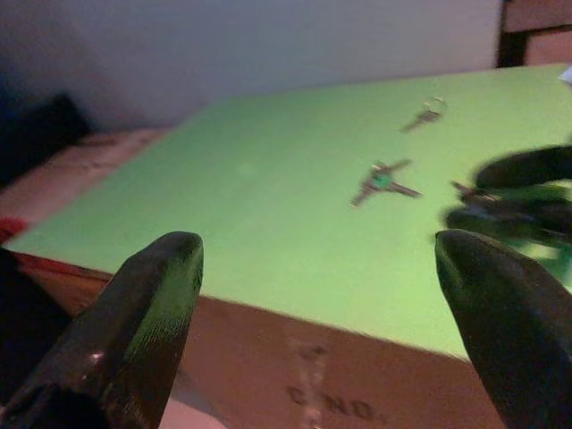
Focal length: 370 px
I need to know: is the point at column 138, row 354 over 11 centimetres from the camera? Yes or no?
no

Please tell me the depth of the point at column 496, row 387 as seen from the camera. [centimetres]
7.3 centimetres

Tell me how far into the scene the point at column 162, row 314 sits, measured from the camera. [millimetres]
71 millimetres

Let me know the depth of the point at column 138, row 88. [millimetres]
788 millimetres

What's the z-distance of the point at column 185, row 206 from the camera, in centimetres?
40.2 centimetres

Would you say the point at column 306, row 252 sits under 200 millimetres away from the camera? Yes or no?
no

